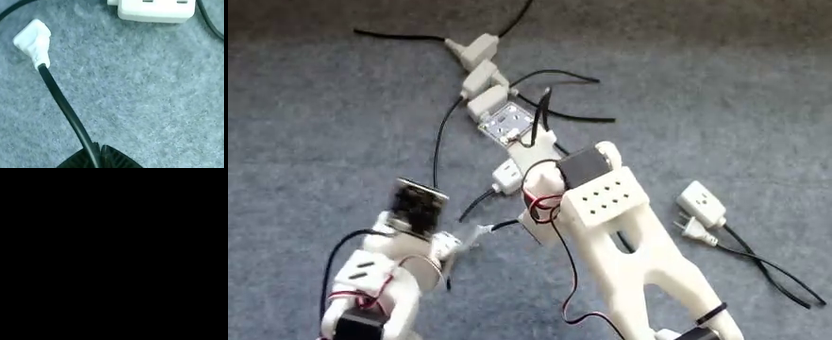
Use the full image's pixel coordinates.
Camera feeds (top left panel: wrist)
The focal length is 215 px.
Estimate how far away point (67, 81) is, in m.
0.172
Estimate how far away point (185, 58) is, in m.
0.168
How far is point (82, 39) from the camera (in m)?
0.162
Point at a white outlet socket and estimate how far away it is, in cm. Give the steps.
Pixel: (156, 5)
Edge pixels: (117, 9), (195, 9)
Size in the image = 195 - 117 = 78 px
True size ≈ 5.0 cm
Distance = focal length × true size / size in the image = 215 × 5.0 / 78 = 13.8 cm
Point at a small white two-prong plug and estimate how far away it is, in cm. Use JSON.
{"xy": [32, 41], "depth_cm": 13.4}
